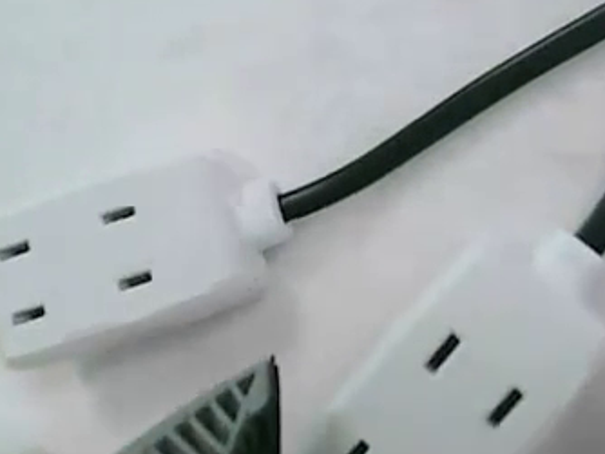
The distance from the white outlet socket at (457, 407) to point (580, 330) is 1 inch.
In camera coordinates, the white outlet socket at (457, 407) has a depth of 5 inches.
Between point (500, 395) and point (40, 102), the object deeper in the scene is point (40, 102).
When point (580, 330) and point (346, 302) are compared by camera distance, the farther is point (346, 302).
